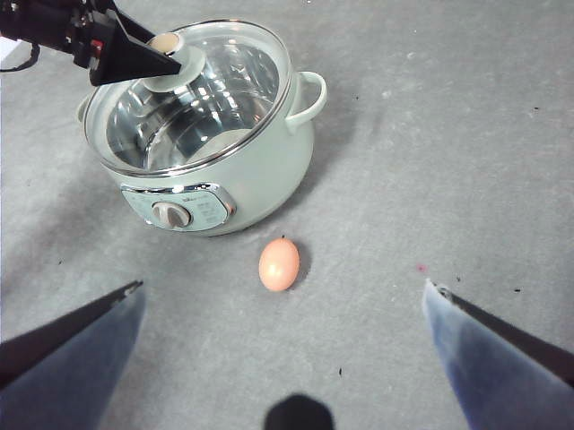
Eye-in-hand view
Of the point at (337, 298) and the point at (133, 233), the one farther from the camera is the point at (133, 233).
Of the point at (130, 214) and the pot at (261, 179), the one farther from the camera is the point at (130, 214).
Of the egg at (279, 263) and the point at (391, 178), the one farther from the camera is the point at (391, 178).
